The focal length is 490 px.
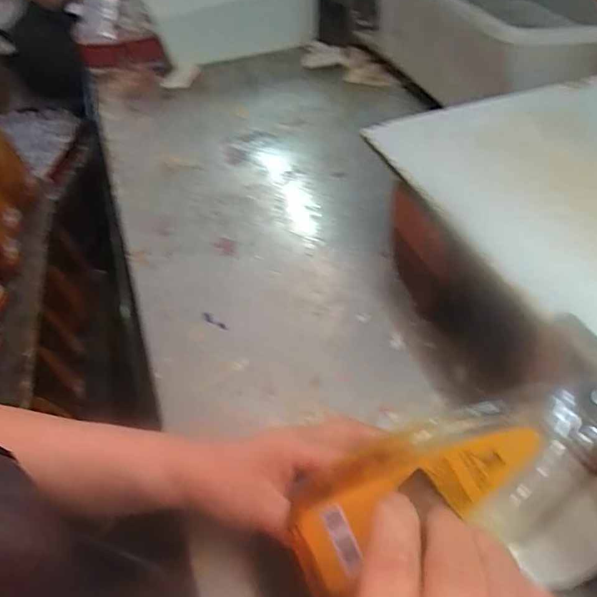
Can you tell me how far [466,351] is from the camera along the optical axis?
1.551 ft

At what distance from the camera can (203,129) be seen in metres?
0.907

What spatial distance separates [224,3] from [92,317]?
706 mm

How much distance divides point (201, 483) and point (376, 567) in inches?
6.97

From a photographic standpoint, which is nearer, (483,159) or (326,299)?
(483,159)

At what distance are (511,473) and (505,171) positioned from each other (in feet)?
1.168

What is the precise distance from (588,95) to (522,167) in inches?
7.75

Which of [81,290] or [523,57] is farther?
[81,290]

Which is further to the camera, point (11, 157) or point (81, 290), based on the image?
point (81, 290)

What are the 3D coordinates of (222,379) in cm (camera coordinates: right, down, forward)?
(-7.5, 8.3, 48.8)

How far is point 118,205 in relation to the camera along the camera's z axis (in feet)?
2.424

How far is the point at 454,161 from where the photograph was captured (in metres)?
0.523

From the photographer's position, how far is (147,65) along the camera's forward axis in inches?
42.63

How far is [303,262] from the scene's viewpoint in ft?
2.027

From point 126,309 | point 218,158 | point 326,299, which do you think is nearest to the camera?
point 326,299

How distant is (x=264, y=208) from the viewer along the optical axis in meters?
0.707

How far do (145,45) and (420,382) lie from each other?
944mm

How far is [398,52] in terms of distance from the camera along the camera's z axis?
3.184ft

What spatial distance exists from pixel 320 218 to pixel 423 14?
390mm

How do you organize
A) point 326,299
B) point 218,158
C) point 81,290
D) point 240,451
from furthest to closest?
point 81,290, point 218,158, point 326,299, point 240,451

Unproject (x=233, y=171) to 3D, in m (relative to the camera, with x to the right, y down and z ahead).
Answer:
(-0.098, -0.192, 0.793)

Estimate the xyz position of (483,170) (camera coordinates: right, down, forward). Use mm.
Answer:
(189, -128, 503)

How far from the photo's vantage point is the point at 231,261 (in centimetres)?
63.2
